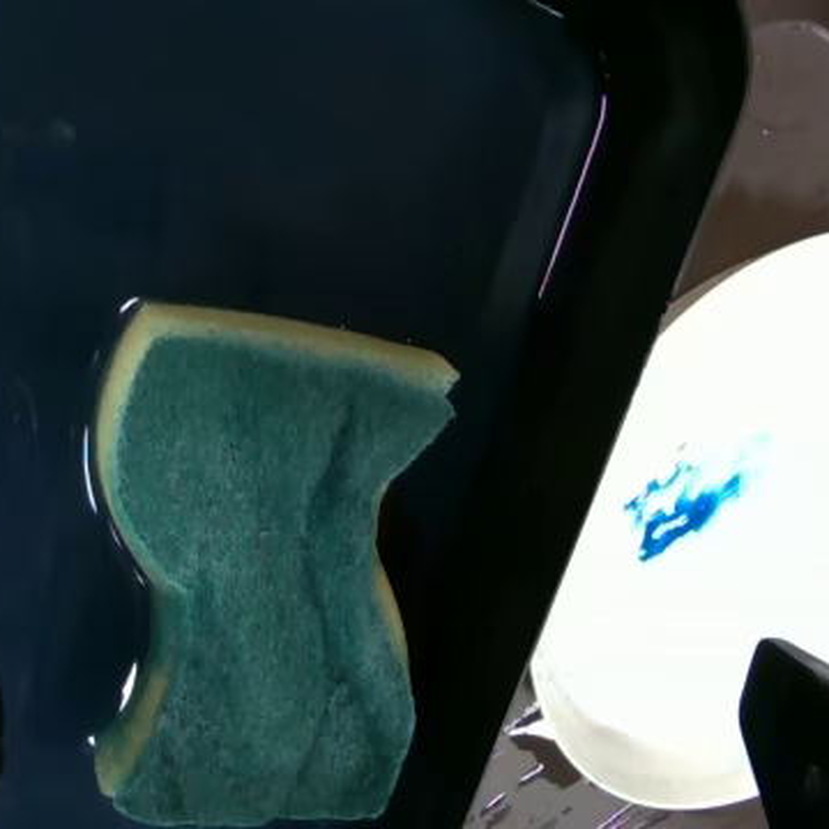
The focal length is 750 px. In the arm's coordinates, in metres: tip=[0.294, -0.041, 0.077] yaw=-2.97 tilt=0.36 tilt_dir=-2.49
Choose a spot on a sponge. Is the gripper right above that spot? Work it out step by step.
Sponge: pixel (256, 553)
Going straight down, the gripper lands at: (272, 504)
Error right in the picture ≈ -0.003 m
Error up in the picture ≈ -0.011 m
Picture right, in the arm's axes = (cos(yaw), sin(yaw)) = (cos(-2.97), sin(-2.97)) = (-0.985, -0.171)
Picture up, in the arm's axes = (-sin(yaw), cos(yaw)) = (0.171, -0.985)
Move = error right × picture right + error up × picture up = -0.003 × (-0.985, -0.171) + (-0.011) × (0.171, -0.985) = (0.001, 0.011) m
New position = tip + move = (0.294, -0.041) + (0.001, 0.011) = (0.295, -0.030) m
Length of the move = √(0.001² + 0.011²) = 0.011 m
Lined up (within 0.02 m)? 0.011 < 0.02, so yes
